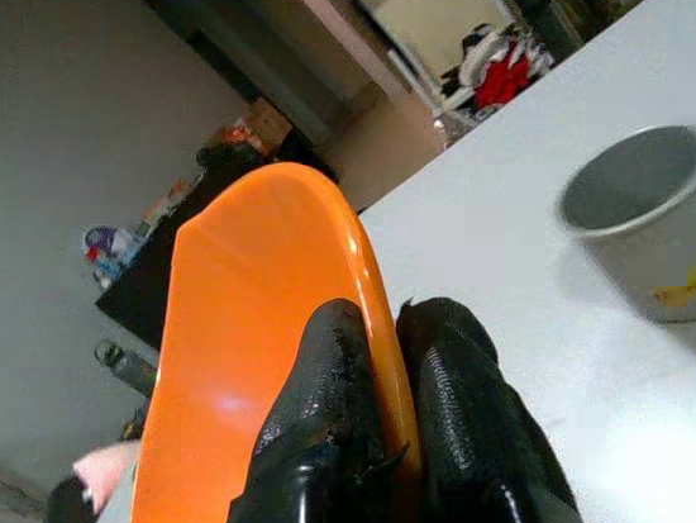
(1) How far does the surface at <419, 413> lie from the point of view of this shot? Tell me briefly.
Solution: Approximately 6.8 centimetres.
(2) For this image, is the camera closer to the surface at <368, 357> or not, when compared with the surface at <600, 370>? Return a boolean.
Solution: True
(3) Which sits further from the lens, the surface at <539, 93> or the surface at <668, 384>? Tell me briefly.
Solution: Looks like the surface at <539, 93>.
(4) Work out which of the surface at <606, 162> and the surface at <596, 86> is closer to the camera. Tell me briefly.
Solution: The surface at <606, 162> is nearer the lens.
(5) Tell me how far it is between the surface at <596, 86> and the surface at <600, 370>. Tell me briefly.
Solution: Somewhere around 34.8 centimetres.
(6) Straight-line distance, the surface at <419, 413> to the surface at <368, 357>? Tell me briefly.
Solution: I'd say 1.0 centimetres.
